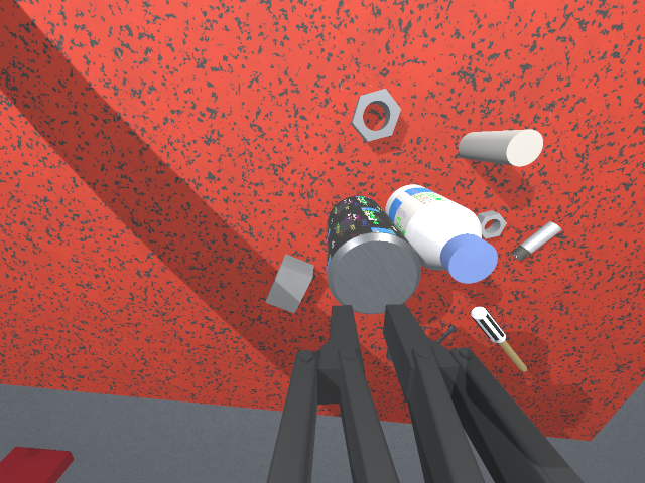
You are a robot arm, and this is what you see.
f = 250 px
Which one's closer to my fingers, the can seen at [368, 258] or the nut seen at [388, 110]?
the can

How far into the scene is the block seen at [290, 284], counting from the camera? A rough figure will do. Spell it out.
twenty-eight centimetres

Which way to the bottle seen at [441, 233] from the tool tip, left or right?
right

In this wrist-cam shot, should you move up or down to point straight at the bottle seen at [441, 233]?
up

